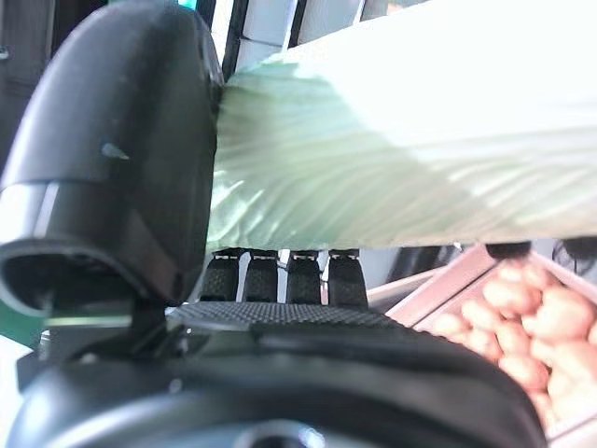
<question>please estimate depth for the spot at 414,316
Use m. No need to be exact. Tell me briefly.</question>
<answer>Roughly 0.75 m from the viewpoint.</answer>
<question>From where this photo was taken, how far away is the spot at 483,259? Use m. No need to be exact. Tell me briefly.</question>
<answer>Close to 0.69 m.</answer>
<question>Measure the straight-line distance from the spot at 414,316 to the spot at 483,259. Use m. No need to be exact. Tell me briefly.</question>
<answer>Close to 0.22 m.</answer>
